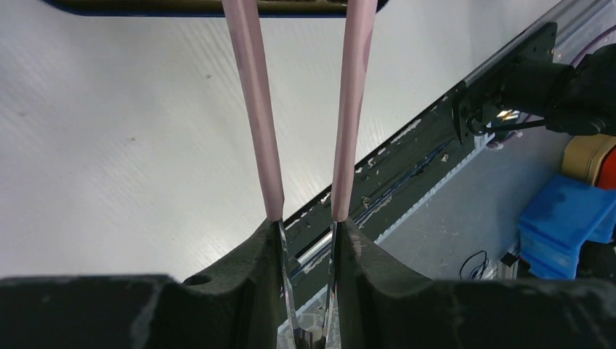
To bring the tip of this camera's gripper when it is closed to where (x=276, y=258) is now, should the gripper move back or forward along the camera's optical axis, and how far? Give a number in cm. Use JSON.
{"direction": "back", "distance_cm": 4.8}

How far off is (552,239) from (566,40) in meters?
0.37

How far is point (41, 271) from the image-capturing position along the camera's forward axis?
20.5cm

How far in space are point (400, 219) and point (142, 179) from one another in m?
0.31

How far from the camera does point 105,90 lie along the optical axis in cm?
18.3

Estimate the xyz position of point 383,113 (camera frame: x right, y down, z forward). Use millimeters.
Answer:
(72, -63, 318)

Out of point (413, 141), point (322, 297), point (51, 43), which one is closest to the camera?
point (51, 43)

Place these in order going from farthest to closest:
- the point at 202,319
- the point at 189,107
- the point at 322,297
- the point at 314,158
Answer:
the point at 322,297, the point at 314,158, the point at 189,107, the point at 202,319

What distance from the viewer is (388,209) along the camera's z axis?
1.262 ft

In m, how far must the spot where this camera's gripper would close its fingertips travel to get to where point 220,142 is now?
0.12

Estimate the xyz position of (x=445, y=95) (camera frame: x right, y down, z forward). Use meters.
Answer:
(0.154, -0.093, 0.362)

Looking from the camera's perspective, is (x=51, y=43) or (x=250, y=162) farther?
(x=250, y=162)

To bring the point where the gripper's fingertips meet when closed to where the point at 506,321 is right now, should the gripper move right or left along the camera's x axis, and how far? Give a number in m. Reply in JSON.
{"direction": "right", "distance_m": 0.021}

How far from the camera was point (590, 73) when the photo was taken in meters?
0.32

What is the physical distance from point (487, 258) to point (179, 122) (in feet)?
2.20

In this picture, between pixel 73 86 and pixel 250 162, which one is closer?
pixel 73 86

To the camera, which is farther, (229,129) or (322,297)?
(322,297)

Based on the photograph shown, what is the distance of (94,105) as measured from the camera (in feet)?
0.60

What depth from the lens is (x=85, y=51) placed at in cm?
17.1

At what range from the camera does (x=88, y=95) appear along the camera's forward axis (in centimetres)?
18.0

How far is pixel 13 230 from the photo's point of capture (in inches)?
7.37

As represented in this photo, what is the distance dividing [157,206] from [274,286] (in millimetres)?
167

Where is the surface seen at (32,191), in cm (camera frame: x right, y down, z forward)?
(-16.6, 0.9, 18.4)

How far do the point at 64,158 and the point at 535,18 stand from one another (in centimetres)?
51.7

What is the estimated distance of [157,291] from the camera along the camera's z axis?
0.108 ft

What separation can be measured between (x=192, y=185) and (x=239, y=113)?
65mm

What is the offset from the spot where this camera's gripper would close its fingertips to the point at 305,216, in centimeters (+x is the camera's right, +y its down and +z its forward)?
(-0.6, 2.2, 16.7)
